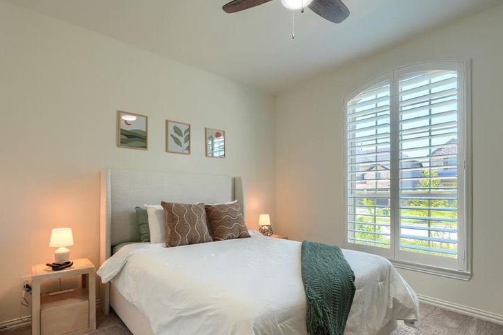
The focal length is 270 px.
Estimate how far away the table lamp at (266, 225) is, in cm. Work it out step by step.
Edges: (262, 213), (267, 236)
Physical span ≈ 33.0 cm
Apparent span = √((267 − 262)² + (236 − 213)²) = 24 px
Depth = focal length × physical span / apparent span = 270 × 33.0 / 24 = 371.2 cm
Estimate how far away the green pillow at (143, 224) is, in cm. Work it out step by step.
Edges: (141, 206), (144, 242)
Physical span ≈ 36.4 cm
Apparent span = √((144 − 141)² + (242 − 206)²) = 36 px
Depth = focal length × physical span / apparent span = 270 × 36.4 / 36 = 273.0 cm
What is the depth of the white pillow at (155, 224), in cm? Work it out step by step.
Edges: (153, 204), (159, 243)
Physical span ≈ 37.9 cm
Apparent span = √((159 − 153)² + (243 − 204)²) = 39 px
Depth = focal length × physical span / apparent span = 270 × 37.9 / 39 = 262.4 cm
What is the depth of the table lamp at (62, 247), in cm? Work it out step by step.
Edges: (61, 227), (61, 263)
Physical span ≈ 30.4 cm
Apparent span = 263 − 227 = 36 px
Depth = focal length × physical span / apparent span = 270 × 30.4 / 36 = 228.0 cm
